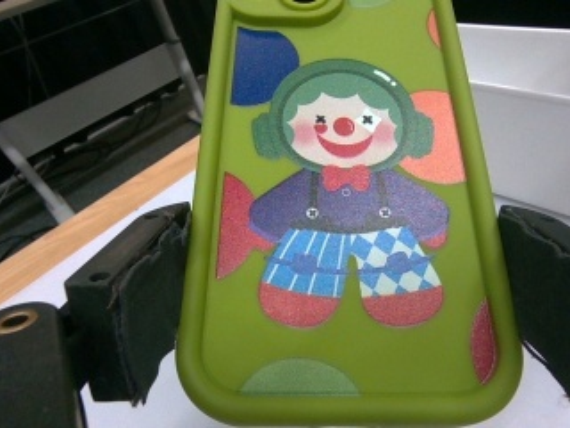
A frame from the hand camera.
Q: Range to the spot at pixel (407, 353) (metres)? No need to be exact. Return JSON.
A: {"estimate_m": 0.08}
Q: Say which is nearer to the lens: the spot at pixel (481, 90) or the spot at pixel (20, 300). Return JSON.
A: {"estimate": "spot at pixel (481, 90)"}
Q: I'm trying to tell which is farther from the camera, the spot at pixel (497, 359) or the spot at pixel (182, 123). Return JSON.
A: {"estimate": "spot at pixel (182, 123)"}
Q: I want to know how far the spot at pixel (239, 65) is from the camera. [metres] No need to be exact. Return JSON.
A: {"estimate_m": 0.11}
